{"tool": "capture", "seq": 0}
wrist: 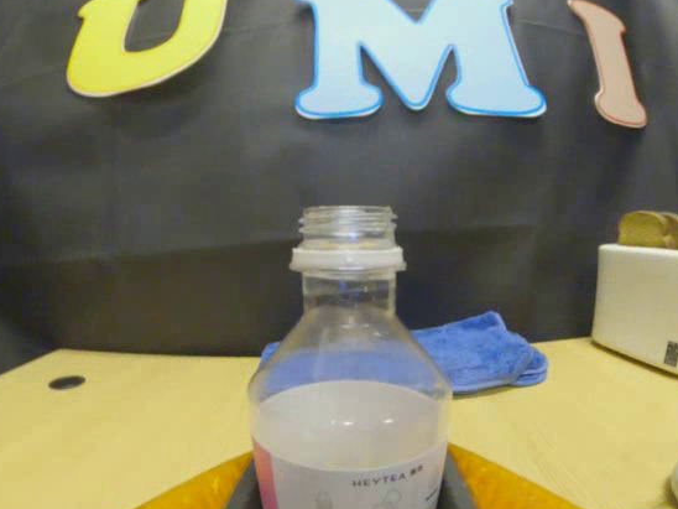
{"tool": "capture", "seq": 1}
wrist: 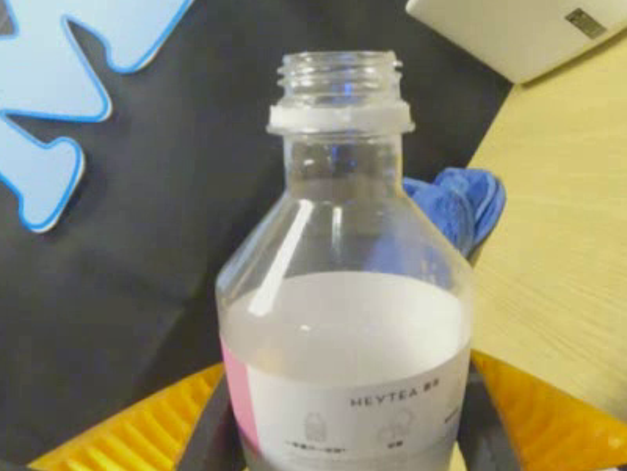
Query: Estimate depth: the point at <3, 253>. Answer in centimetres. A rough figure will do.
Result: 51
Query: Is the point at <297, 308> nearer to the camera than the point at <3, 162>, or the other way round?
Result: point at <297, 308>
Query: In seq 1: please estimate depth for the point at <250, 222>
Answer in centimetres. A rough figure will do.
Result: 52
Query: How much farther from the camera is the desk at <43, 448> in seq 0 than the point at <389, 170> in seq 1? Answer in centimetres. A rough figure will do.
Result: 16
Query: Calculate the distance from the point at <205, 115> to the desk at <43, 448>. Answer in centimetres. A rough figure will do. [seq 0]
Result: 51
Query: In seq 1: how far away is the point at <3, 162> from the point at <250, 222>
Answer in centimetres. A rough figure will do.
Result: 30
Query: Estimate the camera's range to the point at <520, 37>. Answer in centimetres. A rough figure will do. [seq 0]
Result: 51
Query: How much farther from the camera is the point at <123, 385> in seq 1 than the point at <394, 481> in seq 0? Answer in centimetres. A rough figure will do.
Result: 45
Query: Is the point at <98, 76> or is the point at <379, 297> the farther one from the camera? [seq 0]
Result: point at <98, 76>
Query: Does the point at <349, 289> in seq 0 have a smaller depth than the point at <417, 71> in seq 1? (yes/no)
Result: Yes
